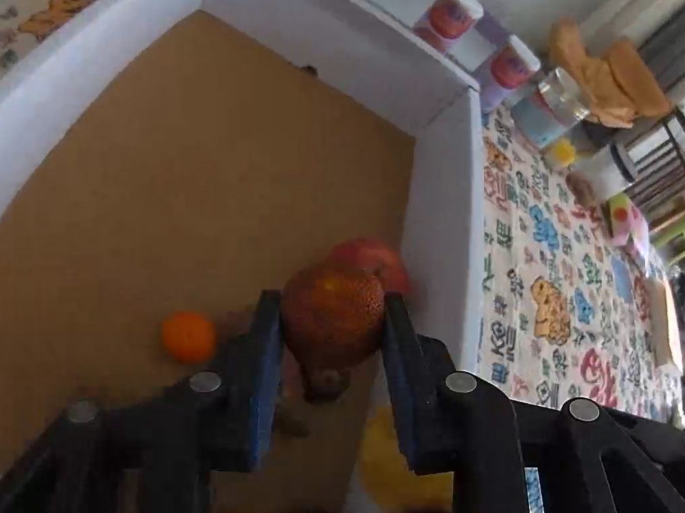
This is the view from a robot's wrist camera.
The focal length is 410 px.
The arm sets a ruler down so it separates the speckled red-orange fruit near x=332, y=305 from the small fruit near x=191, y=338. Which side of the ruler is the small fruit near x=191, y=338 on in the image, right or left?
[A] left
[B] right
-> A
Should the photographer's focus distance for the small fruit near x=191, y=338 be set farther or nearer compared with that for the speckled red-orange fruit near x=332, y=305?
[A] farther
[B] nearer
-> A
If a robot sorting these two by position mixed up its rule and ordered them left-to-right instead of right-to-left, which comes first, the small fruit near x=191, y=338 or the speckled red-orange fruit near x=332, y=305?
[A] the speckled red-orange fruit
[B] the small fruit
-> B
